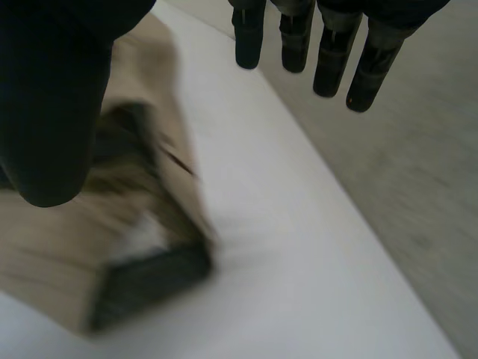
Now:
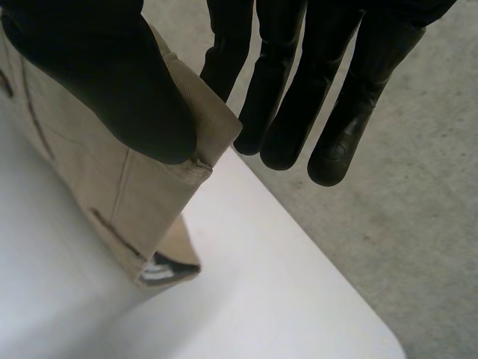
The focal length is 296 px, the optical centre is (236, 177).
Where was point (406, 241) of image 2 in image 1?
out of view
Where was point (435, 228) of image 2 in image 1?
out of view
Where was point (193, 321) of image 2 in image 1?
out of view
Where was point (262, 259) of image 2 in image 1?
[373, 335]
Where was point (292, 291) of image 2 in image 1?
out of view
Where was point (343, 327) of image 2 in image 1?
out of view
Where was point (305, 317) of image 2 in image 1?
out of view
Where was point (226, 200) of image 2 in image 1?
[331, 244]
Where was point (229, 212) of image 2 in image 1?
[334, 260]
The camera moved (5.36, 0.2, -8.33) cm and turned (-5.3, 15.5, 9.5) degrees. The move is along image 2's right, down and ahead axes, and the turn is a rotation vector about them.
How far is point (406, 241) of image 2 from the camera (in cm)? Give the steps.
Match in image 1: out of view, so can't triangulate
Depth by eye ≈ 65.0 cm
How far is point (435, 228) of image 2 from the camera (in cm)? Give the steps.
Match in image 1: out of view, so can't triangulate
Depth by eye ≈ 62.2 cm
